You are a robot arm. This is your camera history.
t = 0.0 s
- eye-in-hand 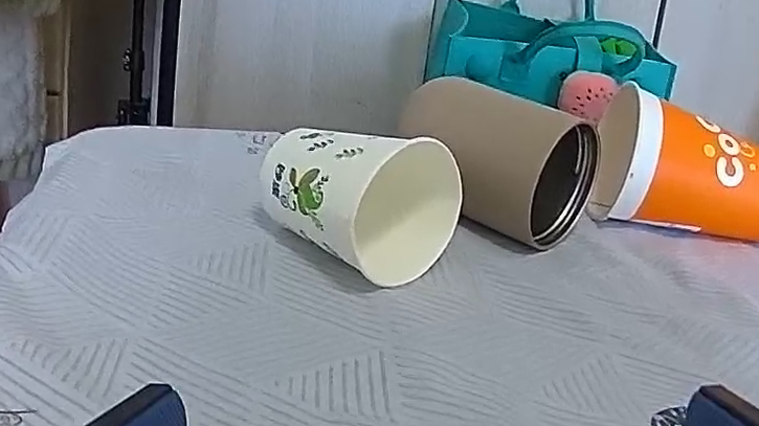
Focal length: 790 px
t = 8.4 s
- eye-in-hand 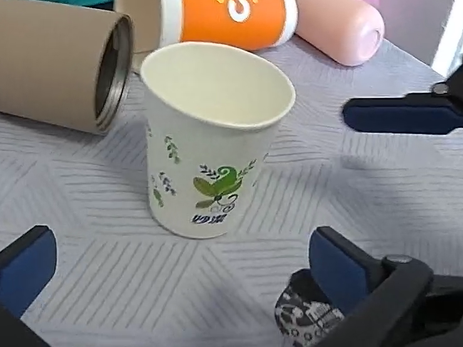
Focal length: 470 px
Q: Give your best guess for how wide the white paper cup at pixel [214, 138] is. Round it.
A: roughly 6cm
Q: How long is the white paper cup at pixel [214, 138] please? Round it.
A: roughly 9cm
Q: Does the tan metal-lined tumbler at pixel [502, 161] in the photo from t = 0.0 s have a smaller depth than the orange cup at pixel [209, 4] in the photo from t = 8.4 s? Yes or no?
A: no
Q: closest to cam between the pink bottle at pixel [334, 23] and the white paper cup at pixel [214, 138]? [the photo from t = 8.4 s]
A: the white paper cup
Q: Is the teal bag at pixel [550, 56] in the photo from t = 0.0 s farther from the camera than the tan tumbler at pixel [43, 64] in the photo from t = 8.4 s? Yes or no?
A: yes
